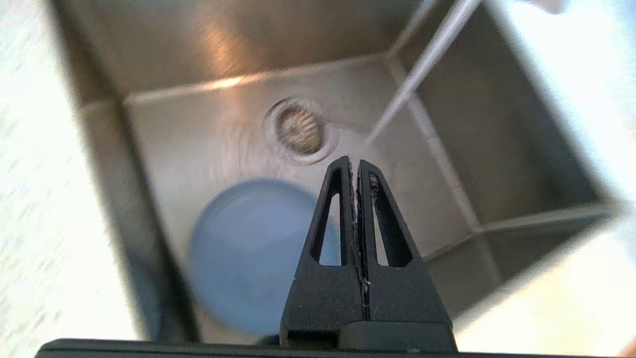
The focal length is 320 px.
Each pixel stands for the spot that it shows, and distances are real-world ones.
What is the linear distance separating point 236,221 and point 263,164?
0.095m

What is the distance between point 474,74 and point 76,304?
0.526 meters

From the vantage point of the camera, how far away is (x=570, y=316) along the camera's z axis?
33.1 centimetres

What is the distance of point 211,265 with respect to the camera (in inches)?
15.95

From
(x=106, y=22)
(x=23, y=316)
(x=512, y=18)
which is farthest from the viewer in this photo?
(x=512, y=18)

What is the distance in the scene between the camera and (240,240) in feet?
1.410

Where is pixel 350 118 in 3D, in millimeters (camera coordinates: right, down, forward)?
(52, -110, 543)

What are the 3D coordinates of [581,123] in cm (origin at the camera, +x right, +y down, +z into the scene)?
(32.5, -7.4, 39.6)

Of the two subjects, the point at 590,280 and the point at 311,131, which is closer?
the point at 590,280

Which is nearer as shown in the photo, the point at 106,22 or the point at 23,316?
the point at 23,316

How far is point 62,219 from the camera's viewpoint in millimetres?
201

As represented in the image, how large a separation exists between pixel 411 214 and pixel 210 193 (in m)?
0.312

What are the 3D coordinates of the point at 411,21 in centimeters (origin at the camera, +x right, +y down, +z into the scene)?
(14.6, -25.8, 51.1)

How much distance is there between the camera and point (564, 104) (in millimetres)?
399

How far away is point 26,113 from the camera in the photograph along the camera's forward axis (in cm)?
19.8

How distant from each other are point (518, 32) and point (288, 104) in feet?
1.082

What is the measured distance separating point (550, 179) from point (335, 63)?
1.200 feet

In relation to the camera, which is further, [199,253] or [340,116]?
[340,116]

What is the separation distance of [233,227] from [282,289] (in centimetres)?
10.5

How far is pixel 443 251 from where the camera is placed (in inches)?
20.29

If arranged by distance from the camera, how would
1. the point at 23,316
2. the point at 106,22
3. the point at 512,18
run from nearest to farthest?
the point at 23,316 → the point at 106,22 → the point at 512,18

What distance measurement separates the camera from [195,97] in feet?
1.516

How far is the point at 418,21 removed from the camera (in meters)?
0.506
